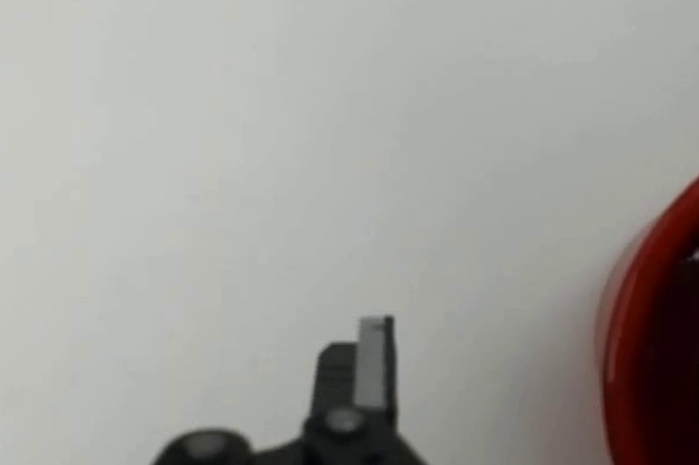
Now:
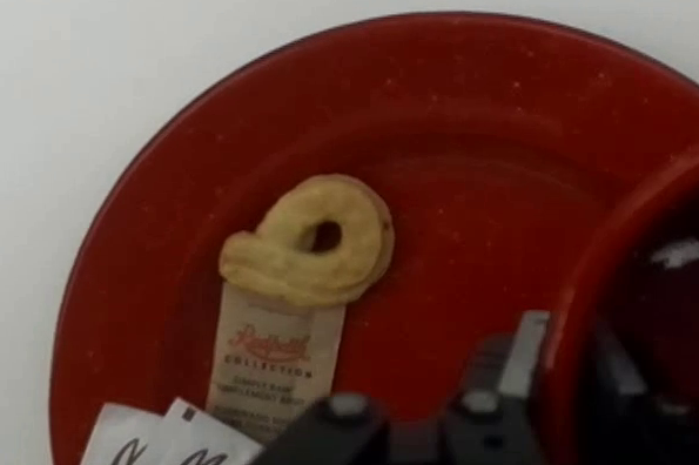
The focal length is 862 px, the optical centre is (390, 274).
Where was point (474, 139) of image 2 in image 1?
out of view
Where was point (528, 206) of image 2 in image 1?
out of view
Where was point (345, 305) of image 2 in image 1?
out of view
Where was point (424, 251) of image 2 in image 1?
out of view
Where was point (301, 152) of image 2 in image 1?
out of view
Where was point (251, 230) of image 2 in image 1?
out of view
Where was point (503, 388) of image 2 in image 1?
on the gripper
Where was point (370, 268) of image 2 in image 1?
out of view
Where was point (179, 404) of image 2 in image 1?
out of view
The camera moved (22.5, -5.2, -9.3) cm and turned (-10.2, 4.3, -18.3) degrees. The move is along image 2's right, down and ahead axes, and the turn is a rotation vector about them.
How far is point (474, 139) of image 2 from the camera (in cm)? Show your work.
Same point in image 1: out of view, so can't triangulate
Depth by eye ≈ 27.2 cm
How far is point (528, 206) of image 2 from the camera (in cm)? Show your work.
Same point in image 1: out of view, so can't triangulate
Depth by eye ≈ 27.9 cm
